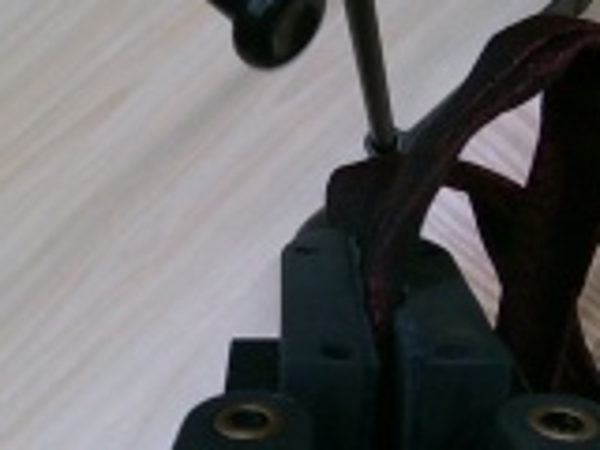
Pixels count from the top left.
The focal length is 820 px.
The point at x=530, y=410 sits 77 mm from the camera.
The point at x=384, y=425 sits 91 mm from the camera.
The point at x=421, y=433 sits 83 mm from the camera.
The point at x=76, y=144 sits 341 mm from the camera.
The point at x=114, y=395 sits 289 mm from the camera.
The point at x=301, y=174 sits 311 mm from the camera.
